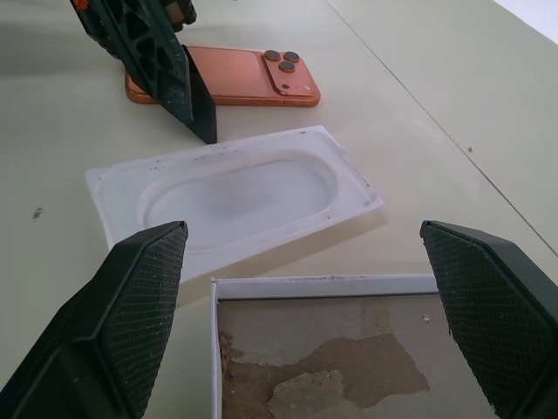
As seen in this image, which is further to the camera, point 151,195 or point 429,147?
point 429,147

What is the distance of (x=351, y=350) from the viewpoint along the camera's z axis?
17.2cm

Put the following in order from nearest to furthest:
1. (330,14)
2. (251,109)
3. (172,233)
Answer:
(172,233) → (251,109) → (330,14)

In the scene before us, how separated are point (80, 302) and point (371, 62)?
1.278 feet

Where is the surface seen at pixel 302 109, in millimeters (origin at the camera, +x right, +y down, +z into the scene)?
(24, -86, 297)

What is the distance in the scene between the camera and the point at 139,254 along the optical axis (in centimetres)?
7.1

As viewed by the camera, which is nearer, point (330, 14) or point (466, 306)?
point (466, 306)

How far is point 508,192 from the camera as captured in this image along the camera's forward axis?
0.281m

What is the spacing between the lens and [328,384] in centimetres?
16.0

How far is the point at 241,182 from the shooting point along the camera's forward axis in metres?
0.229

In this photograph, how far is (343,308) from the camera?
7.27 inches

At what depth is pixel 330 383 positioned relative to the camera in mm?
160

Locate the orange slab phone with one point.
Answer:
[228,77]

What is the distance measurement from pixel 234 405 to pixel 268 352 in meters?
0.028

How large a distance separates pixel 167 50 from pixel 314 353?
17.5 centimetres

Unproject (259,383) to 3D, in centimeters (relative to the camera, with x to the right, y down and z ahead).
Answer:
(-0.7, 7.8, 15.3)

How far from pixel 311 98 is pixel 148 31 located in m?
0.155

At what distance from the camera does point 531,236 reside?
25.3 centimetres
